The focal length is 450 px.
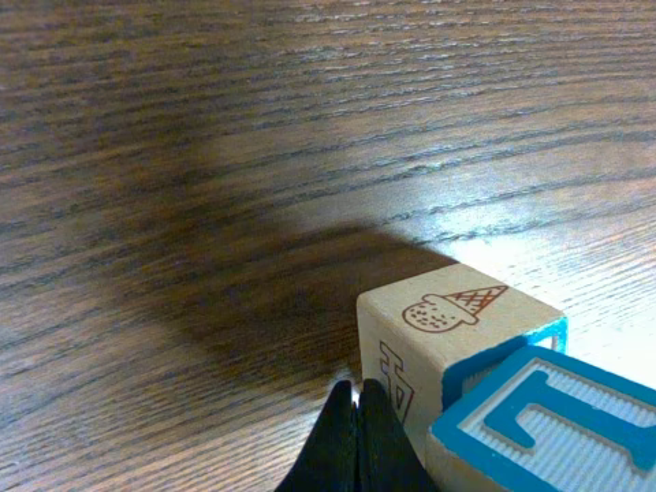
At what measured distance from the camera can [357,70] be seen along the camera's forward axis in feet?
0.269

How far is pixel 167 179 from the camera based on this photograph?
7.5cm

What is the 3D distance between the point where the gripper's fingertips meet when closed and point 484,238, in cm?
4.9

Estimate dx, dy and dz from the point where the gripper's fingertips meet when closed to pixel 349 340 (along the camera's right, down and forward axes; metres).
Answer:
(-0.002, -0.013, 0.004)

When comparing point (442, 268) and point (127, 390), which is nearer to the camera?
point (127, 390)

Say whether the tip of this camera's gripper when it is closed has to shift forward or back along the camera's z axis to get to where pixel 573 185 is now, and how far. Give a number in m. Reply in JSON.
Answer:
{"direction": "forward", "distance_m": 0.019}

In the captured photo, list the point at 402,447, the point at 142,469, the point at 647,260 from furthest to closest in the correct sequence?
the point at 647,260 → the point at 142,469 → the point at 402,447

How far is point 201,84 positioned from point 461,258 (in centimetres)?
6.8

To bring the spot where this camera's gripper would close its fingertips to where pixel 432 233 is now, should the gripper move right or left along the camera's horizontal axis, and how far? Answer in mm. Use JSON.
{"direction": "right", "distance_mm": 17}

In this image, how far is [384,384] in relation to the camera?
3.56 inches

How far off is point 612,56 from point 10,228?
134mm

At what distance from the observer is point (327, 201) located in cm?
8.7

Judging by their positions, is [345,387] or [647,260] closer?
[345,387]

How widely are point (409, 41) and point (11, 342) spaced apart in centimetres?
8.6

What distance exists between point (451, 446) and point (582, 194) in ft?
0.286

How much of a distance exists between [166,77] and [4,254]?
0.036m

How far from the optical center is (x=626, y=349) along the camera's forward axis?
14.9cm

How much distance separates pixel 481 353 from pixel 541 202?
54 mm

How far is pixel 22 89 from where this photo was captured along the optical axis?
6.4 centimetres

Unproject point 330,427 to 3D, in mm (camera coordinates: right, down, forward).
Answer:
(1, 30, 73)

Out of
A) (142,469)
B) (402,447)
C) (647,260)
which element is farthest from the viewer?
(647,260)

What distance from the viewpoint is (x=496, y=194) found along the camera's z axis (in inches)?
4.10

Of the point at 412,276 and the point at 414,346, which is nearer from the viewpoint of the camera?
the point at 414,346

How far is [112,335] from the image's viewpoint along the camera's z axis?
0.257 ft

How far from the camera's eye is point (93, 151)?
0.070 metres

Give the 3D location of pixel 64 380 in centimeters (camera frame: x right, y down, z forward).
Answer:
(-4.4, 2.3, 7.7)

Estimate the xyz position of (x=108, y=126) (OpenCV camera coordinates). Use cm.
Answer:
(-3.3, -1.8, 6.9)
